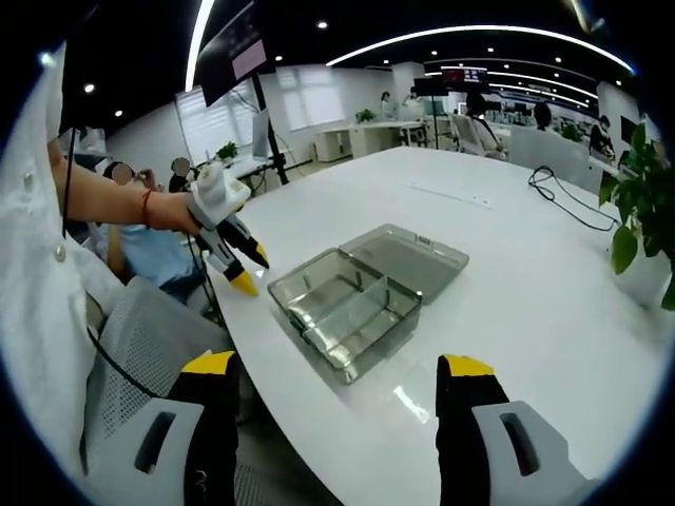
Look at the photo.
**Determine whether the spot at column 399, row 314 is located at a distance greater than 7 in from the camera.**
Yes

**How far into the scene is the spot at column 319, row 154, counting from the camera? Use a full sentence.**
From where the picture was taken, the spot at column 319, row 154 is about 4757 mm away.

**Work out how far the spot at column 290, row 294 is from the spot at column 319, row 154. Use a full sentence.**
In the real scene, the spot at column 290, row 294 and the spot at column 319, row 154 are separated by 5098 mm, point to point.

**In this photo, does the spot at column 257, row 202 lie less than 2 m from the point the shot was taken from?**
Yes

